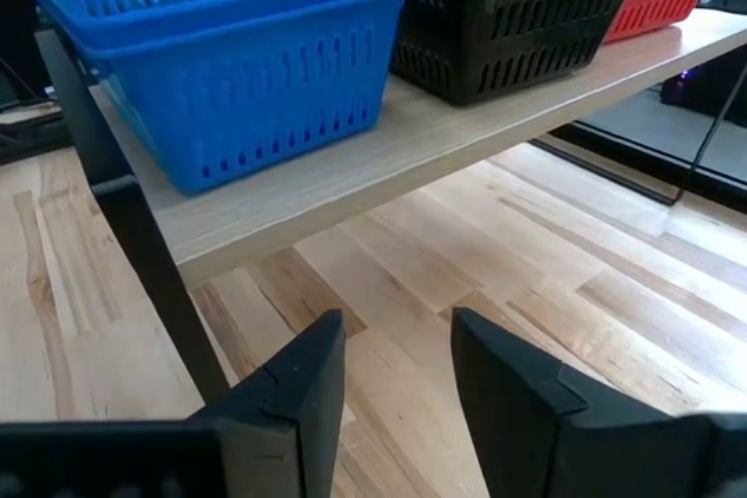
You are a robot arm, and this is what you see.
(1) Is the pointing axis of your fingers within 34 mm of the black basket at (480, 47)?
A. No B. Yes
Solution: A
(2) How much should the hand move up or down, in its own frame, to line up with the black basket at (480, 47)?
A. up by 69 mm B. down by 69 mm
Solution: A
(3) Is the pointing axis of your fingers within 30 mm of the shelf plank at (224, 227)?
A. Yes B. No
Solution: B
